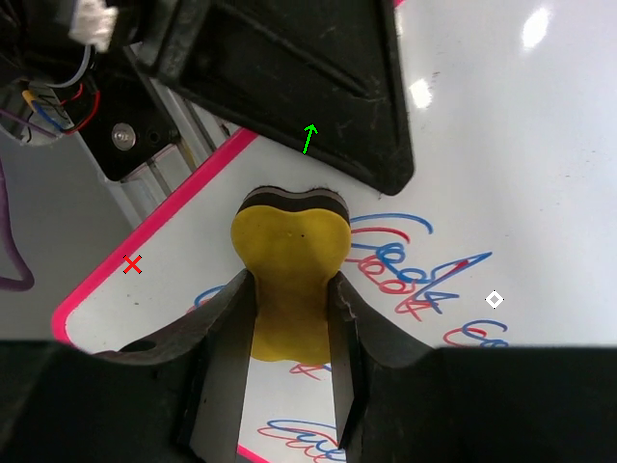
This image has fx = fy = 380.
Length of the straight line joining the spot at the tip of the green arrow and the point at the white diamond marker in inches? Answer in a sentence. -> I get 4.6 inches.
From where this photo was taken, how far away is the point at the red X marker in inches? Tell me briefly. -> Roughly 6.1 inches from the viewpoint.
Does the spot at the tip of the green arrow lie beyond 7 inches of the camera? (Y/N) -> N
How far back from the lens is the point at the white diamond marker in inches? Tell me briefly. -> Maybe 6.6 inches.
